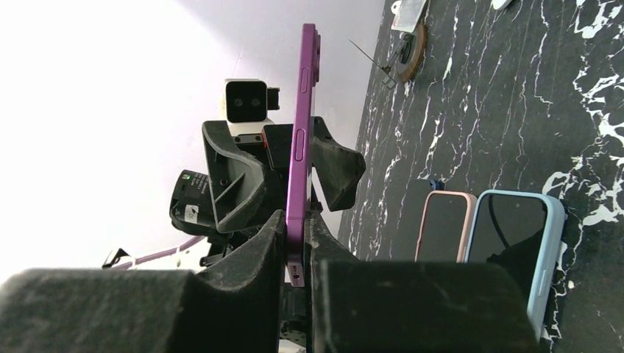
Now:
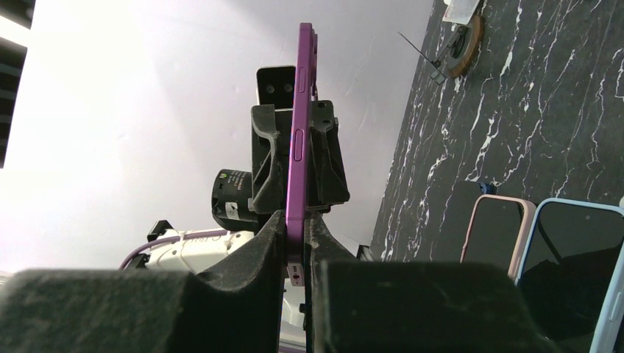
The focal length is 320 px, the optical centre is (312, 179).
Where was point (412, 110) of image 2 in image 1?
[368, 114]
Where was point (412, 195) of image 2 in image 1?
[371, 196]
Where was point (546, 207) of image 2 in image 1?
[485, 199]
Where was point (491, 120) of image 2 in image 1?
[437, 121]
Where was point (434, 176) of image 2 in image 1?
[390, 177]
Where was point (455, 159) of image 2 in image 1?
[408, 159]
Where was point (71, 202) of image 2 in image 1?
[13, 224]
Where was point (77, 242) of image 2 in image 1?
[21, 267]
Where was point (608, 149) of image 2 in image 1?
[532, 143]
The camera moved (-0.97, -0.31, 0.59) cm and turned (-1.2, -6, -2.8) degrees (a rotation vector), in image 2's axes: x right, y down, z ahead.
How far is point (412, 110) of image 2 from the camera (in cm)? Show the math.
In image 1: (368, 114)
Lens distortion: small
With the camera's turn undone = (368, 114) rotated by (1.2, 6, 2.8) degrees = (407, 109)
Disparity in x = 407 - 412 = -5 px, too small to triangulate
Depth ≈ 69.8 cm
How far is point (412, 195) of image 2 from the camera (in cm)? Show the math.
In image 1: (371, 196)
Lens distortion: small
With the camera's turn undone = (371, 196) rotated by (1.2, 6, 2.8) degrees = (406, 193)
Disparity in x = 406 - 412 = -6 px, too small to triangulate
Depth ≈ 57.3 cm
